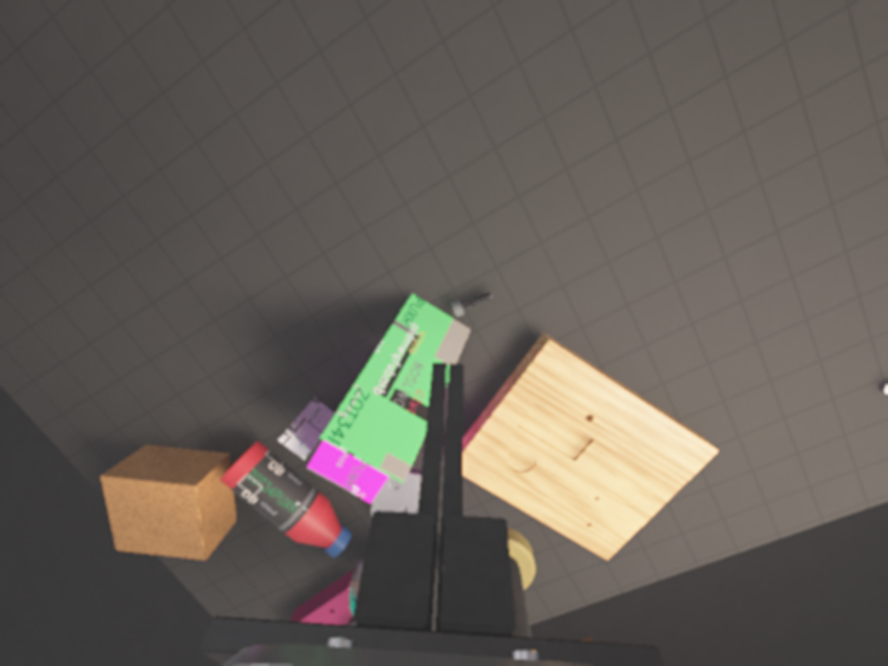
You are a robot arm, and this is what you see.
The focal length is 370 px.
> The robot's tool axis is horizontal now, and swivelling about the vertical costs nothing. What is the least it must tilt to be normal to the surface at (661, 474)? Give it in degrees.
90°
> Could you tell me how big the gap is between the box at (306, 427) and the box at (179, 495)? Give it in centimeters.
11.6 cm
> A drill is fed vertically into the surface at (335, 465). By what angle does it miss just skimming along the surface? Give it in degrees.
90°
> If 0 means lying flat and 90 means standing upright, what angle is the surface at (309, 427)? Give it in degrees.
90°
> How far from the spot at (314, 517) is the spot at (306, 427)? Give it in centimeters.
11.2 cm
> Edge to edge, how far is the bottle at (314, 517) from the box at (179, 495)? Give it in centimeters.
1.0 cm
